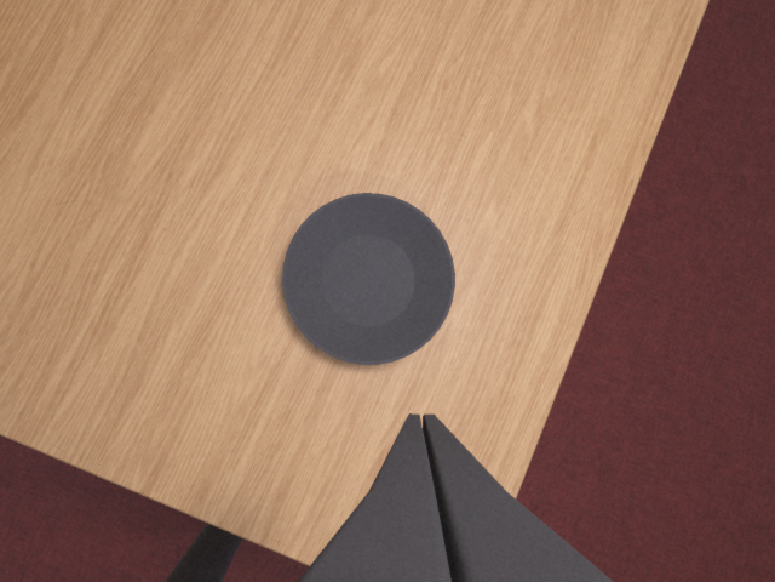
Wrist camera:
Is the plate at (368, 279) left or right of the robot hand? left
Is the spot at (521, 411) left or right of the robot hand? right
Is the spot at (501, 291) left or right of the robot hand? right
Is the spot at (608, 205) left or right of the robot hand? right
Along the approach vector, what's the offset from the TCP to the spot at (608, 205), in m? 0.364
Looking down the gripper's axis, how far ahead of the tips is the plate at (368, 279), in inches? 12.4
